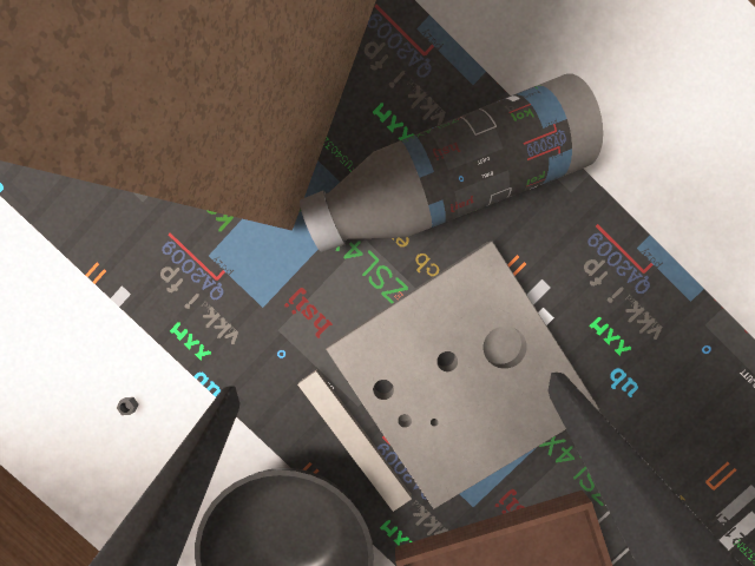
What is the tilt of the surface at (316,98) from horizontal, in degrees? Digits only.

90

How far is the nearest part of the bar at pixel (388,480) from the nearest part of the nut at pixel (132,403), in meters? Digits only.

0.10

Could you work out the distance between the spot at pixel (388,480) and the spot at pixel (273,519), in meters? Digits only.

0.08

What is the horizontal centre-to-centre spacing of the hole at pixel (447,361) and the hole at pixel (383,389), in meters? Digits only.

0.04

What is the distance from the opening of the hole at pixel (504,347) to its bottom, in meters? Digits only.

0.01

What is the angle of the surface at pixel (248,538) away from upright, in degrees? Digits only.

57

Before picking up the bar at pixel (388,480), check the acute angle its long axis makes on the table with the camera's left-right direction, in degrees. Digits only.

54

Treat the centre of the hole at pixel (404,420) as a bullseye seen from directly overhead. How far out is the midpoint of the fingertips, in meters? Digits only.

0.06

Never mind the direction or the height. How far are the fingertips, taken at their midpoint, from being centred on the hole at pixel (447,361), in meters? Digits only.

0.04

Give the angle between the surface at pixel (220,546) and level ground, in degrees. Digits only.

57

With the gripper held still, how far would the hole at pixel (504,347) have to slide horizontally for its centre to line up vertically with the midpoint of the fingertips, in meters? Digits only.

0.07

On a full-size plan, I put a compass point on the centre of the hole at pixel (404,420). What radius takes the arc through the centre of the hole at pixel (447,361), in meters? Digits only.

0.04

